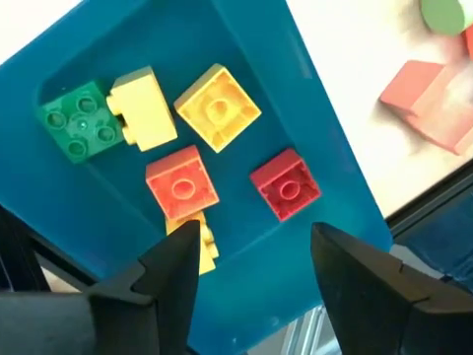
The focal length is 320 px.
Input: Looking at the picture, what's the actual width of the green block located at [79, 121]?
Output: Approx. 31 millimetres.
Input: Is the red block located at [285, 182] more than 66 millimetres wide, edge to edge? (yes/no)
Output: No.
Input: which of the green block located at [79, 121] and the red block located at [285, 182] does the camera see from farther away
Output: The red block.
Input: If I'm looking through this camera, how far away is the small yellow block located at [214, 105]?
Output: Approx. 161 millimetres.
